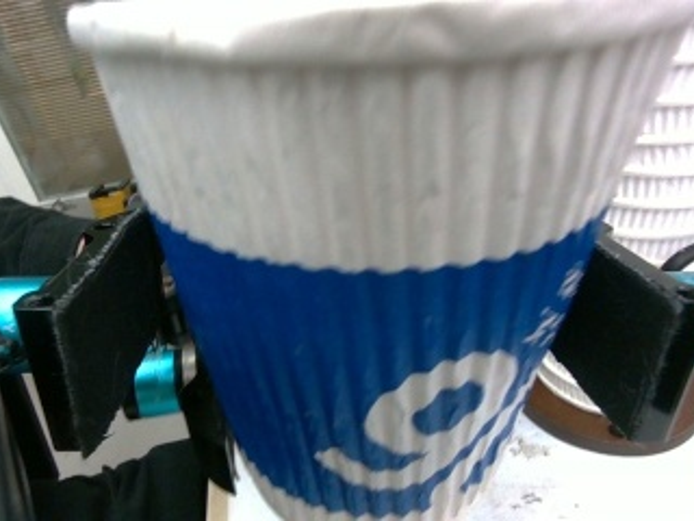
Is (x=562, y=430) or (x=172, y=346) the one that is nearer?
(x=172, y=346)

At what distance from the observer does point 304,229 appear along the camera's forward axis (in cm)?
5.1

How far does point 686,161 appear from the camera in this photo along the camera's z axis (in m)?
0.202

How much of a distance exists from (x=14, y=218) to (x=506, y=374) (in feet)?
1.029

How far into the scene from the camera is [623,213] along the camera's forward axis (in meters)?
0.220

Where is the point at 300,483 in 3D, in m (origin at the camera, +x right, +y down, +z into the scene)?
(-0.008, 0.036, 0.076)

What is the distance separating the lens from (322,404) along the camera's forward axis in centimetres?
6.4

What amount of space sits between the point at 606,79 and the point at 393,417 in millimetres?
46

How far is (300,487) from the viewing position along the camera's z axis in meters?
0.077

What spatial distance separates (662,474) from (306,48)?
0.304 meters

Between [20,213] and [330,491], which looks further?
[20,213]

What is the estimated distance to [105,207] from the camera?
7.196ft

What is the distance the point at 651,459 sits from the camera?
269mm

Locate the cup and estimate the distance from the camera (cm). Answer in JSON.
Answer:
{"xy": [376, 302], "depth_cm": 5.5}

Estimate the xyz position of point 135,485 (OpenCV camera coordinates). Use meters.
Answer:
(-0.178, 0.189, 0.379)

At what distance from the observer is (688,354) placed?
7.2cm

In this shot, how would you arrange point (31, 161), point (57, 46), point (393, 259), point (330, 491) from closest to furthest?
point (393, 259), point (330, 491), point (57, 46), point (31, 161)

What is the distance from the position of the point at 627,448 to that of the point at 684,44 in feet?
0.660
